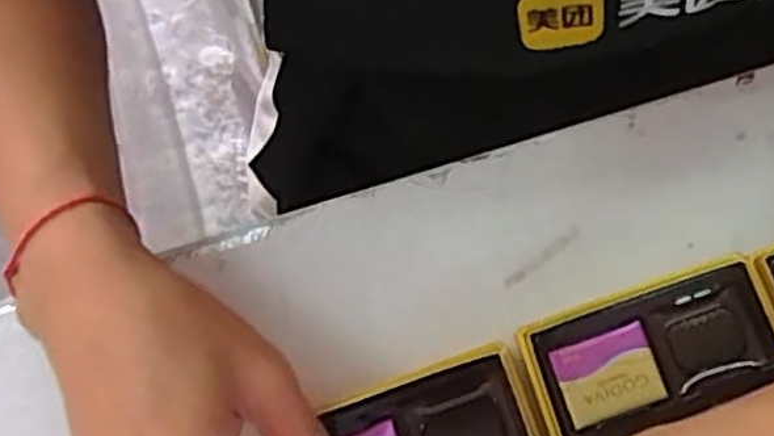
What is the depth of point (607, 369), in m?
0.324
